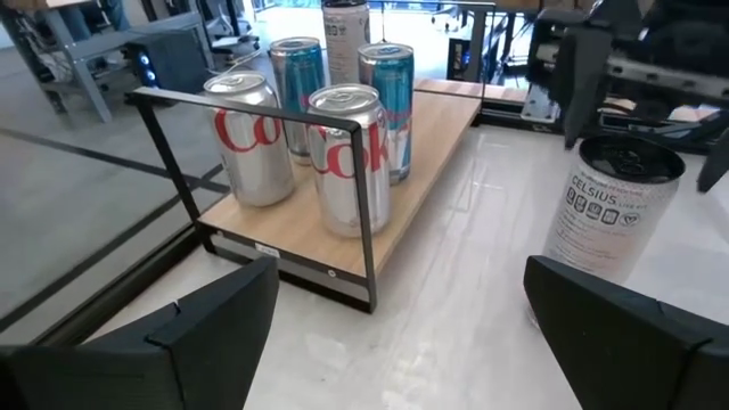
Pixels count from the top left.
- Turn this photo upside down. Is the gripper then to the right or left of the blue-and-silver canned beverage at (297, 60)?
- left
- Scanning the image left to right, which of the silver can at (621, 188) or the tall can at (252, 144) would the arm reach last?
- the silver can
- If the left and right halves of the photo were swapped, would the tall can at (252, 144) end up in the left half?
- no
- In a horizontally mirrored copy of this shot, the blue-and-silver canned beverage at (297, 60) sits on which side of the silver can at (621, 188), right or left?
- right
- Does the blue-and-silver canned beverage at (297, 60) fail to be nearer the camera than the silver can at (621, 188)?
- yes
